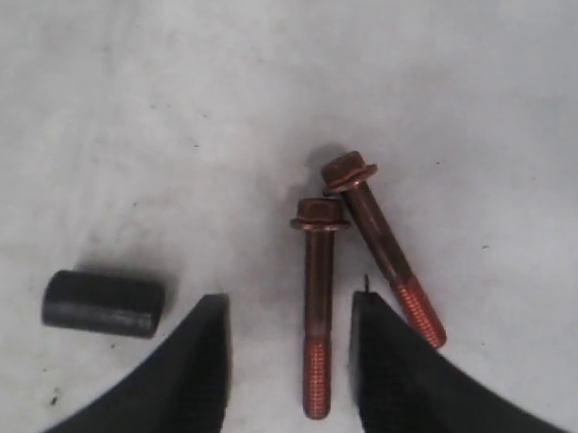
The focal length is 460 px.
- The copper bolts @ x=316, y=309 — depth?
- About 17.6 centimetres.
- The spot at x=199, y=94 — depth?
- About 17.9 centimetres.
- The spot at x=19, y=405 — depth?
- About 17.0 centimetres.
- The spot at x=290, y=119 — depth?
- About 18.3 centimetres.
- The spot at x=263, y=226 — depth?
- About 18.1 centimetres.
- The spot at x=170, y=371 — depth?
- About 8.1 centimetres.
